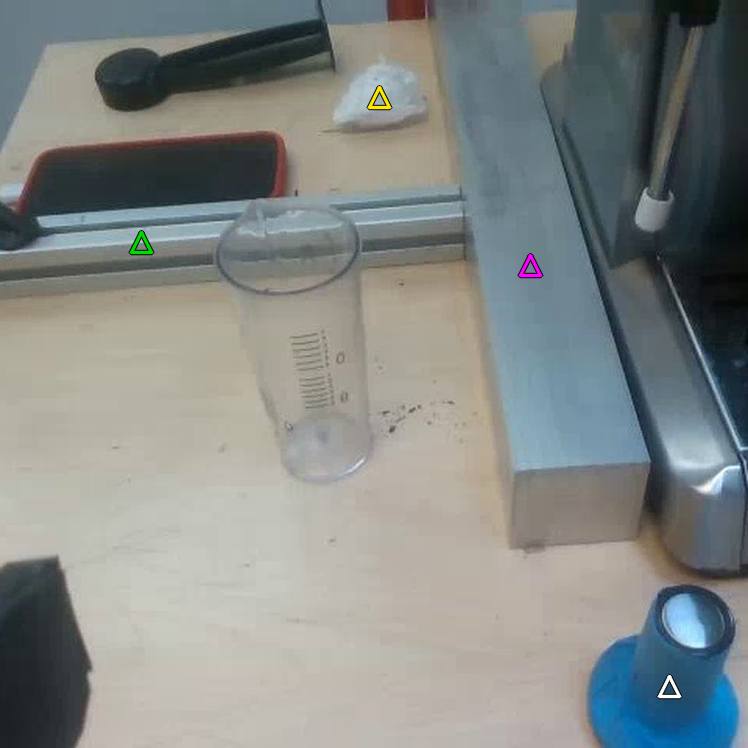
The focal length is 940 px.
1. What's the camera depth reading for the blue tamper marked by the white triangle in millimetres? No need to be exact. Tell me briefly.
293 mm or so.
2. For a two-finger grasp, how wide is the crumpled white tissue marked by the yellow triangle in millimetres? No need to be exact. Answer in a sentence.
I'd put it at 51 mm.
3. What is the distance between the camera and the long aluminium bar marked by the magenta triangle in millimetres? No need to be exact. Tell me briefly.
Maybe 423 mm.
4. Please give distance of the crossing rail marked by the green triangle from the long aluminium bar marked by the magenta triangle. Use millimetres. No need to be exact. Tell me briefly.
Estimated: 203 mm.
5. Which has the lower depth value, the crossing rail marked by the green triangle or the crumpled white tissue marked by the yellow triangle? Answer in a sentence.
The crossing rail is closer.
